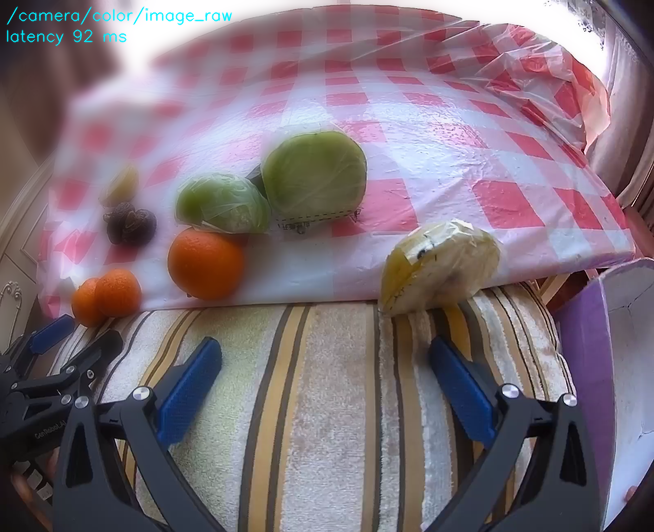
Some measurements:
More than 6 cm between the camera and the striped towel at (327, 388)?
yes
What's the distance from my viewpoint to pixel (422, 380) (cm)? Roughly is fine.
9 cm
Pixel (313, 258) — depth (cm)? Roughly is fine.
15 cm
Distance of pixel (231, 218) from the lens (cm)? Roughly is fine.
12 cm
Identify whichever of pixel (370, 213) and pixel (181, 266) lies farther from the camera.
pixel (370, 213)
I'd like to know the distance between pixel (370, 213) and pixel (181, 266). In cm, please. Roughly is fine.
12 cm
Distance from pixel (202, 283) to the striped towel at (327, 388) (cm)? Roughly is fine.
8 cm
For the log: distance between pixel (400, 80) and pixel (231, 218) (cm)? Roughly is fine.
41 cm
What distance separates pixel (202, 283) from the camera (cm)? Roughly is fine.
12 cm
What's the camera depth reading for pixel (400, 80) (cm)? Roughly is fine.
34 cm
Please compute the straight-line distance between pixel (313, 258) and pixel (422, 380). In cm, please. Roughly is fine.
9 cm
